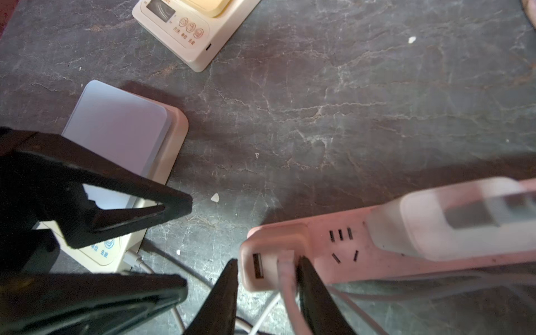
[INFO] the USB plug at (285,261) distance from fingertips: 1.7 cm
